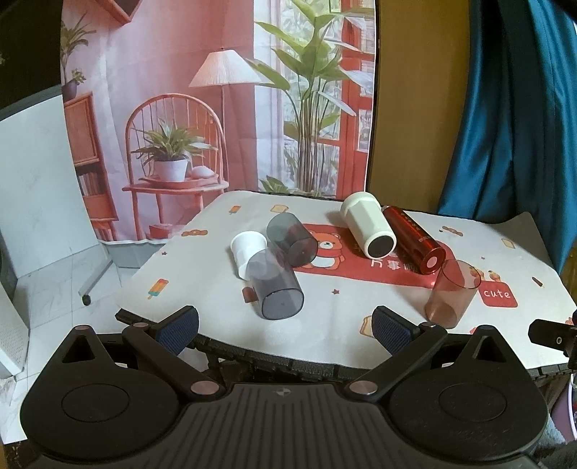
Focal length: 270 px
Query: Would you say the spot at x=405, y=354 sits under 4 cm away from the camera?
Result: no
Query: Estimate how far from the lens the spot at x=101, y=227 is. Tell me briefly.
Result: Looks like 106.0 cm.
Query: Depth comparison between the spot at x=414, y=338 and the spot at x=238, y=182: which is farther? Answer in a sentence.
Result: The spot at x=238, y=182 is more distant.
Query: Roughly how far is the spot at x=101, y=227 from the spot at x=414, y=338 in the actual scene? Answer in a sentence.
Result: My estimate is 133.8 cm.
